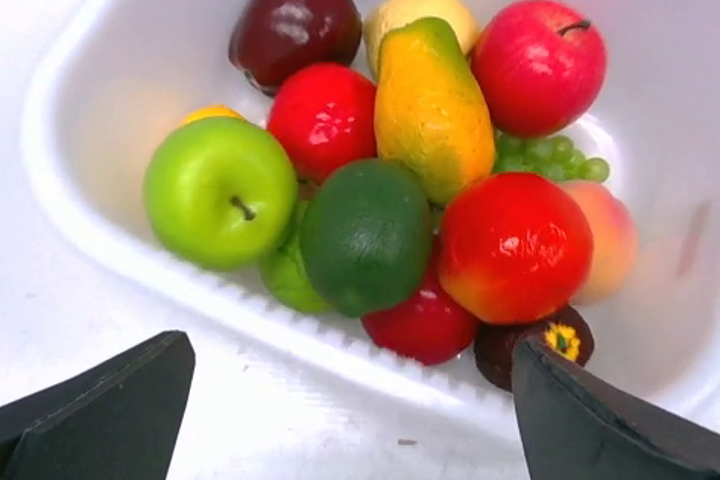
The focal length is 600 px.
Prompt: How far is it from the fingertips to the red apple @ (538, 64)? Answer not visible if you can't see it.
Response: About 25.9cm from the red apple @ (538, 64).

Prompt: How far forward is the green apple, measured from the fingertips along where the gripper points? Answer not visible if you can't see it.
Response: About 13.6cm.

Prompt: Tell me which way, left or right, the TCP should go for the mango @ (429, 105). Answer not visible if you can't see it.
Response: Right!

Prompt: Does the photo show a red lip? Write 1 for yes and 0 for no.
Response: 0

